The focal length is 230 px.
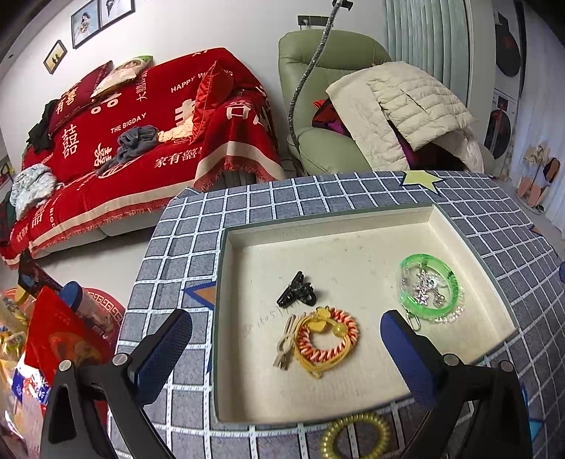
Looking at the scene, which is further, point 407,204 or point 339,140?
point 339,140

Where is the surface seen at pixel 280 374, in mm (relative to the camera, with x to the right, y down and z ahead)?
(-2, 123, 165)

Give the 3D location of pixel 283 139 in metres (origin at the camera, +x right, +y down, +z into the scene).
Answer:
(0.004, -0.648, 1.542)

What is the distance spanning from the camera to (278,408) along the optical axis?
0.142 meters

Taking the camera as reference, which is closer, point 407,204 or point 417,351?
point 417,351

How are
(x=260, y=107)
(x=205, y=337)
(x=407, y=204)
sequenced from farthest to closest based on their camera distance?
1. (x=260, y=107)
2. (x=407, y=204)
3. (x=205, y=337)

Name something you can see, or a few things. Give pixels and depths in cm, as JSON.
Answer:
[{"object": "tray", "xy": [443, 236], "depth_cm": 25.8}]

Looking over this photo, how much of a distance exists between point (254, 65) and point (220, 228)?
1.478 metres

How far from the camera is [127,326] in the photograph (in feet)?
0.663

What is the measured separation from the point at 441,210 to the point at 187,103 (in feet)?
4.716

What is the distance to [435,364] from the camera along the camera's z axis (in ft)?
0.191

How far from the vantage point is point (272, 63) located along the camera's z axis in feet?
4.165

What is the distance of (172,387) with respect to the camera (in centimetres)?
15.7

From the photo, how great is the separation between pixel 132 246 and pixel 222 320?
1272mm

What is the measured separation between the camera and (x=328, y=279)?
0.779 ft

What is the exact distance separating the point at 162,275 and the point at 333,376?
233 mm

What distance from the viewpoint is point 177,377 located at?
16.5 cm

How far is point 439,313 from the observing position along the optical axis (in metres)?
0.167
